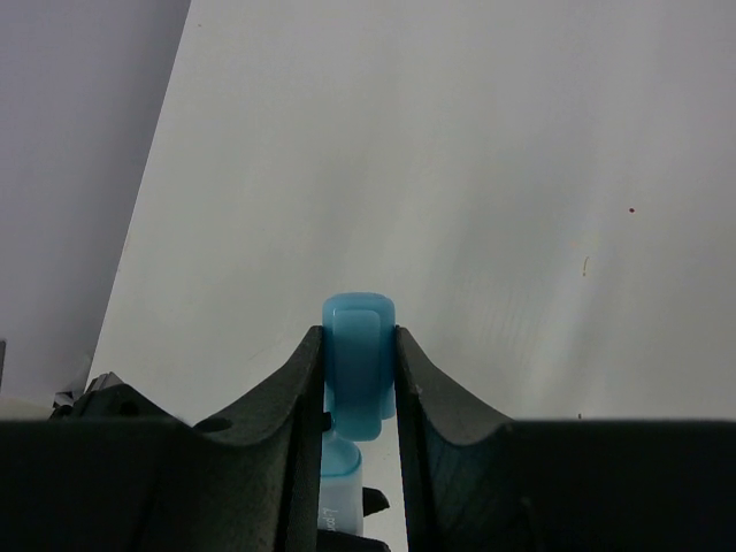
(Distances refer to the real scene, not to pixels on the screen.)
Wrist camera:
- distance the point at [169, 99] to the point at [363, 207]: 336mm
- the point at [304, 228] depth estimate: 422mm
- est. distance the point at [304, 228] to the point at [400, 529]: 265mm
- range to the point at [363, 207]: 392mm
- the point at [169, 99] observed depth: 558mm
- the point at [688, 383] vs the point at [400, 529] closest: the point at [688, 383]
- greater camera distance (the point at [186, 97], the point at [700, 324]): the point at [186, 97]
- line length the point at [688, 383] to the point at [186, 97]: 568mm
